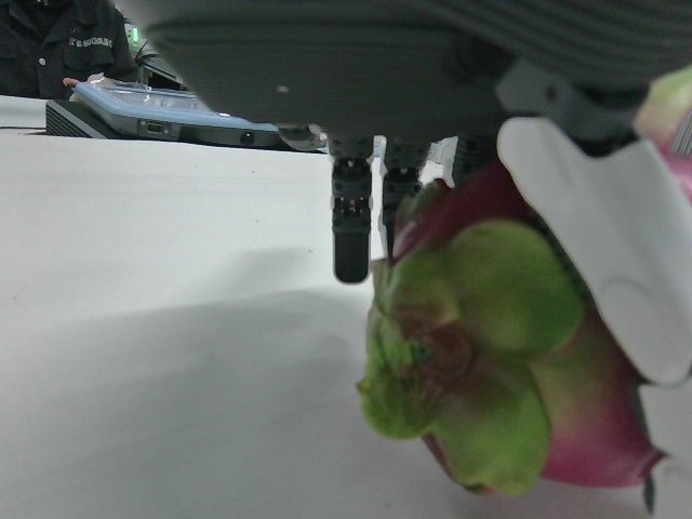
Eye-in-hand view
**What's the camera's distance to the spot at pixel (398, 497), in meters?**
0.145 m

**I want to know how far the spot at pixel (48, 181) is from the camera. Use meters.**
0.331 m

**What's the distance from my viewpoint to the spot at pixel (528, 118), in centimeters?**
7.9 cm

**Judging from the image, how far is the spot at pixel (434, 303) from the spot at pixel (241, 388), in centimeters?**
9.6 cm

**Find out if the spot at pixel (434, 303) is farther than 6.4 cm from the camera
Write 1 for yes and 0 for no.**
1

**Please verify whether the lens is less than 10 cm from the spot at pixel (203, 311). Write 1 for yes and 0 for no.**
0

